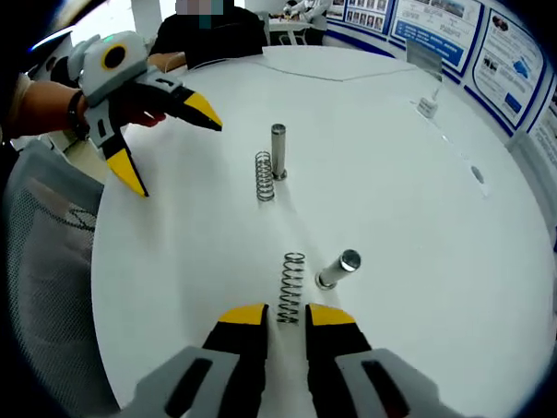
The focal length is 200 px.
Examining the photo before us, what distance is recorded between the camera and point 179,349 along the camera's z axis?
0.348 ft

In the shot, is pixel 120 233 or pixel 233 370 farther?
pixel 120 233

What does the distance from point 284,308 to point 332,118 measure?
24.0 cm

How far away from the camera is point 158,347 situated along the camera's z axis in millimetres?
104

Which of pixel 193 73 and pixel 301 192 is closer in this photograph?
pixel 301 192

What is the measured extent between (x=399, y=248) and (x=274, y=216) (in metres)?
0.117

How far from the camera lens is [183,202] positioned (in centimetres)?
17.4

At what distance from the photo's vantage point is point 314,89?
0.962 ft

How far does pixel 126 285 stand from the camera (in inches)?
5.08

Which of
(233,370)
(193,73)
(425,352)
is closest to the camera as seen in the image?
(233,370)

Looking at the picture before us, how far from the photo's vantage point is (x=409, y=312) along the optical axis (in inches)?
4.61

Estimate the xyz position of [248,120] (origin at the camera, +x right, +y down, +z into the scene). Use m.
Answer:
(-0.041, -0.119, 0.240)

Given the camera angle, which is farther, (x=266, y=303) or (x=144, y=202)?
(x=144, y=202)

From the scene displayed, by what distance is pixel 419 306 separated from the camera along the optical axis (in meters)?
0.118

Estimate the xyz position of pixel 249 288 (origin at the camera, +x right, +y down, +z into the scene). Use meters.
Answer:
(-0.022, 0.058, 0.134)

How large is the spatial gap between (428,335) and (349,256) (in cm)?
12.9

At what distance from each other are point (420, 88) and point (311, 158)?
21.26 inches

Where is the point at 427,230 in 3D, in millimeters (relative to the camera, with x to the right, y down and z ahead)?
(152, 21, 155)

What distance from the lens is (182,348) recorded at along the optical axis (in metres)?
0.107

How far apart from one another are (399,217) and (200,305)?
0.634 ft

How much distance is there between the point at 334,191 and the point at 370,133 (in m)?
0.123

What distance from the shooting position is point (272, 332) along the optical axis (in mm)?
117

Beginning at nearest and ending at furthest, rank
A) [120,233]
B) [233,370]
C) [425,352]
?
1. [233,370]
2. [425,352]
3. [120,233]
